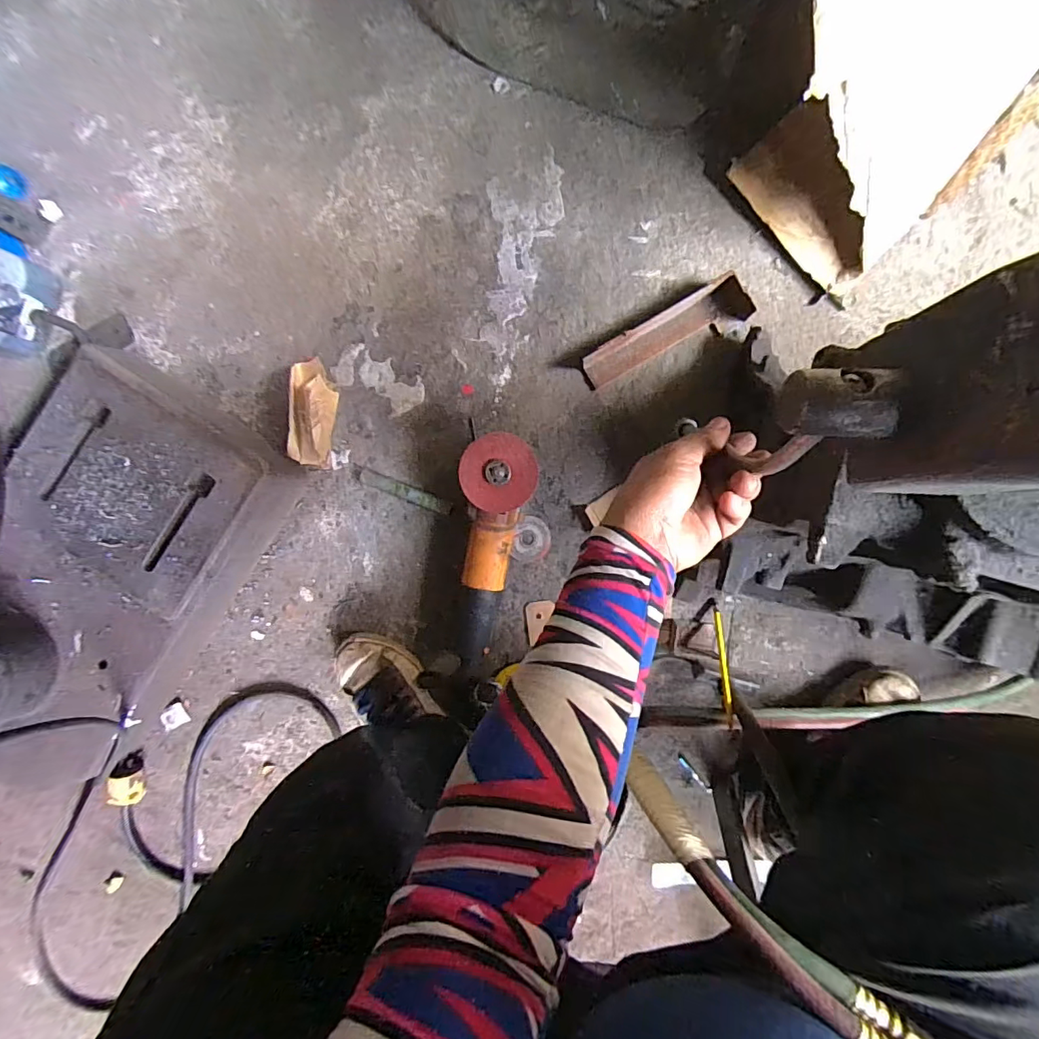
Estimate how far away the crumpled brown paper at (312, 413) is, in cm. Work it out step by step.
Endpoints: (314, 358), (311, 468)
True size ≈ 14.4 cm
Size in the image = √((314 - 311)² + (468 - 358)²) = 110 px
Focal length ≈ 500 px
Distance = focal length × true size / size in the image = 500 × 14.4 / 110 = 65.5 cm
